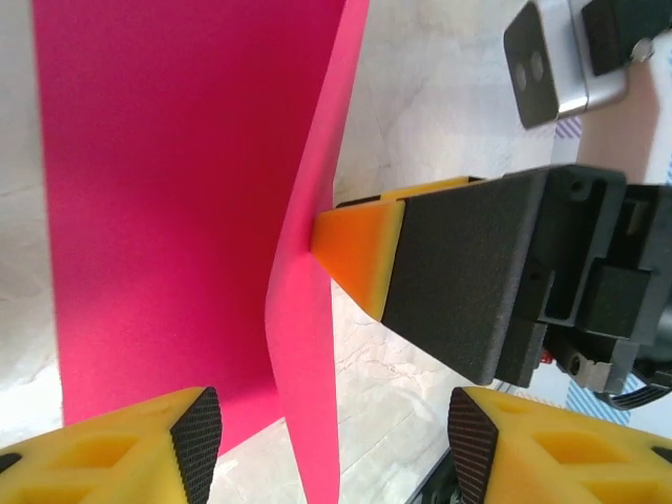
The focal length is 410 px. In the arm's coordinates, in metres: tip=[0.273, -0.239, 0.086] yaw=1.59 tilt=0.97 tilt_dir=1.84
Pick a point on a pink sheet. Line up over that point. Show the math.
Pink sheet: at (181, 105)
Going straight down, the gripper lands at: (156, 333)
Offset right in the picture ≈ 0.015 m
Offset up in the picture ≈ 0.071 m
Picture right, in the arm's axes = (cos(yaw), sin(yaw)) = (cos(1.59), sin(1.59)) = (-0.019, 1.000)
Picture up, in the arm's axes = (-sin(yaw), cos(yaw)) = (-1.000, -0.019)
Move = offset right × picture right + offset up × picture up = 0.015 × (-0.019, 1.000) + 0.071 × (-1.000, -0.019) = (-0.071, 0.014) m
Goal = tip + move = (0.273, -0.239) + (-0.071, 0.014) = (0.202, -0.225) m
Distance to move = √((-0.071)² + 0.014²) = 0.072 m
Lined up already (within 0.02 m)? 0.072 ≥ 0.02, so no
